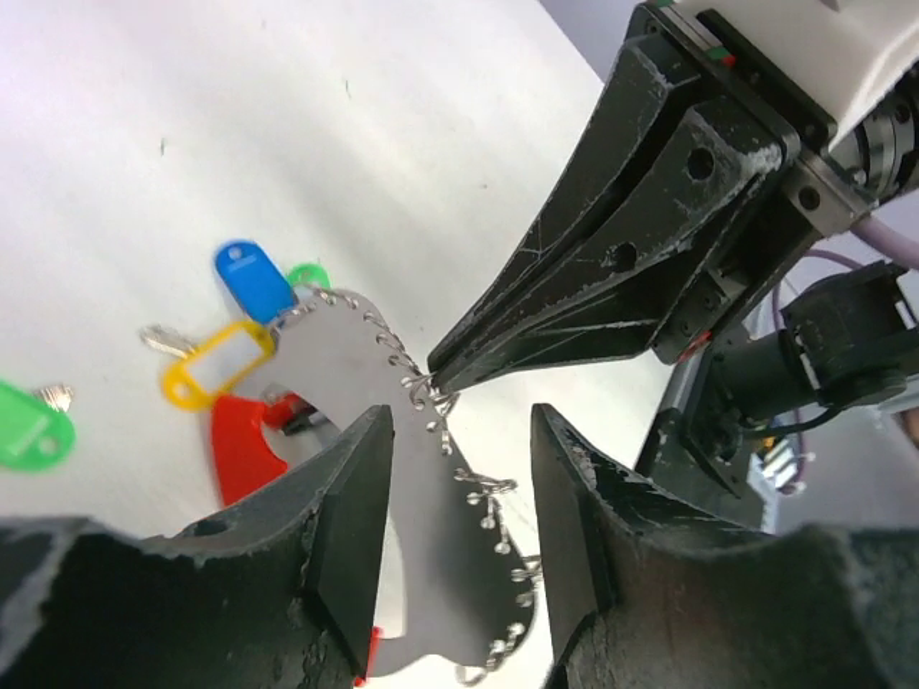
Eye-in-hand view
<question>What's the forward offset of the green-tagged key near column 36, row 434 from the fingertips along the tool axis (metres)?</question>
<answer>0.014 metres from the fingertips.</answer>
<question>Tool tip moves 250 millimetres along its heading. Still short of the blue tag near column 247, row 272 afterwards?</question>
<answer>no</answer>
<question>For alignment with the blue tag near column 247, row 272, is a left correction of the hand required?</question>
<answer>yes</answer>
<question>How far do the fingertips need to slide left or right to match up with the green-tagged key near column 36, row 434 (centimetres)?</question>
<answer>It's 13.9 centimetres left.</answer>
